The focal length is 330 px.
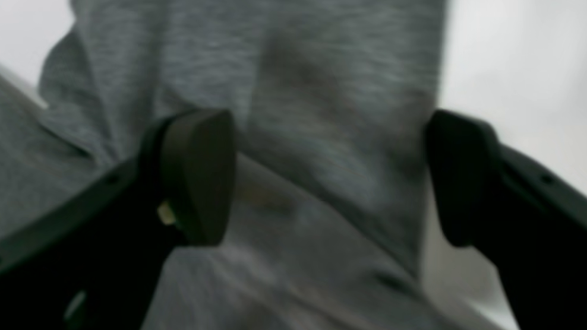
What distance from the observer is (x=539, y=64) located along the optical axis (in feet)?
0.321

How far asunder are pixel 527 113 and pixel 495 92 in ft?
0.041

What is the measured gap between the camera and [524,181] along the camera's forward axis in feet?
0.205

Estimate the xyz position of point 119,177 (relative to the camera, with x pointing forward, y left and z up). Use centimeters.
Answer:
(7.4, 3.7, -0.3)

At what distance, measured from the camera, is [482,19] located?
4.09 inches

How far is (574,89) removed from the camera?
0.311 ft

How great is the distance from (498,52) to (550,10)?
2.0cm

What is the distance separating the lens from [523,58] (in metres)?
0.099

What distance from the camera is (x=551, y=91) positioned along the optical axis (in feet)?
0.319

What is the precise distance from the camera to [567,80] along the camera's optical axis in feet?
0.312

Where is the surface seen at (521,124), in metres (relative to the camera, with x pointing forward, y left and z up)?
(0.101, -0.077, 0.014)

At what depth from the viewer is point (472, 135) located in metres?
0.074

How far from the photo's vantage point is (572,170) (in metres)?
0.097

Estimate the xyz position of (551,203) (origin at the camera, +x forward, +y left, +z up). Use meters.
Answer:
(0.056, -0.048, -0.007)
